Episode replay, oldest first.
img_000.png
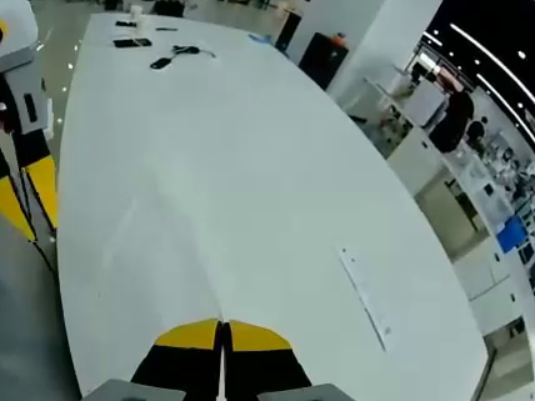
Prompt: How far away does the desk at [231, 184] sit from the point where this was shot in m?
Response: 0.596

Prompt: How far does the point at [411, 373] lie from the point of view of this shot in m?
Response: 0.482

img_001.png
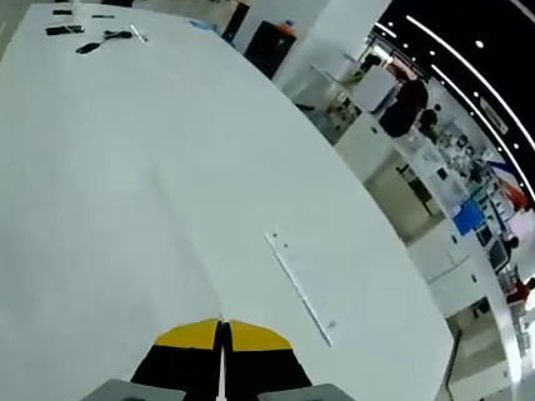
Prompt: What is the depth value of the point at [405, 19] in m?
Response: 3.956

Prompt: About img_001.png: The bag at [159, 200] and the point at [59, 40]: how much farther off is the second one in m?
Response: 0.134

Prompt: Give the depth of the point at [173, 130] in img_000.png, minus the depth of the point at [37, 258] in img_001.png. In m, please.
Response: 0.358

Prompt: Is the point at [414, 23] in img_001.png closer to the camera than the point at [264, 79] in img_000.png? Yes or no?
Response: no

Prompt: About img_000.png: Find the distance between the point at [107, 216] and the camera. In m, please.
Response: 0.409

